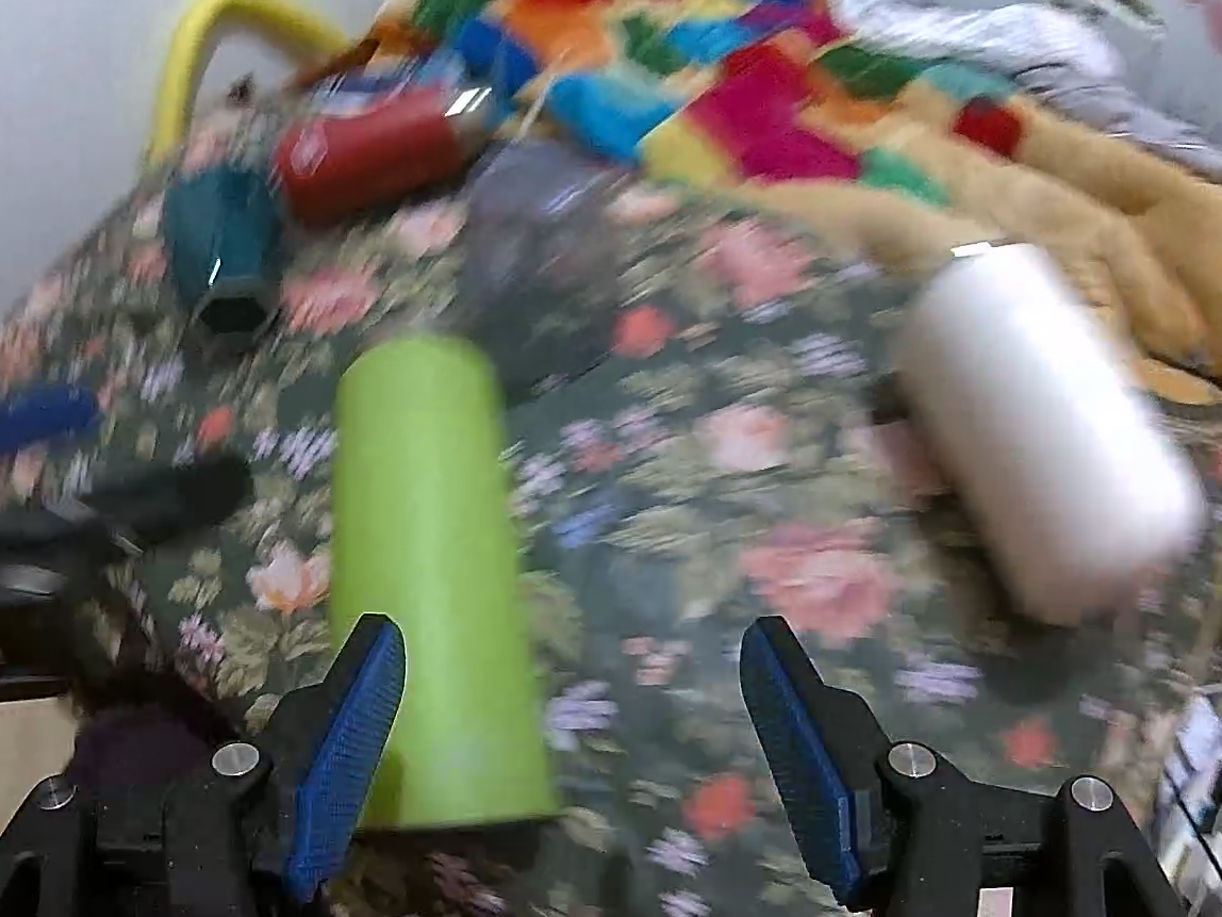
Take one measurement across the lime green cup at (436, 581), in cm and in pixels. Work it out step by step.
Real size ≈ 5.9 cm
Edge pixels: (331, 596), (519, 570)
Apparent size = sqrt((519 - 331)^2 + (596 - 570)^2) = 190 px
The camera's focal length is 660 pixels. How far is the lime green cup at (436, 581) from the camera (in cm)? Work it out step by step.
Distance from the camera = focal length * real size / apparent size = 660 * 5.9 / 190 = 20.5 cm
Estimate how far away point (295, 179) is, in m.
0.320
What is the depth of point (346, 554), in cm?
19.9
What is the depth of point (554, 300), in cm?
25.4
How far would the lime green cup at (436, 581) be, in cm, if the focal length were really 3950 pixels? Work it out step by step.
Distance from the camera = focal length * real size / apparent size = 3950 * 5.9 / 190 = 122.7 cm
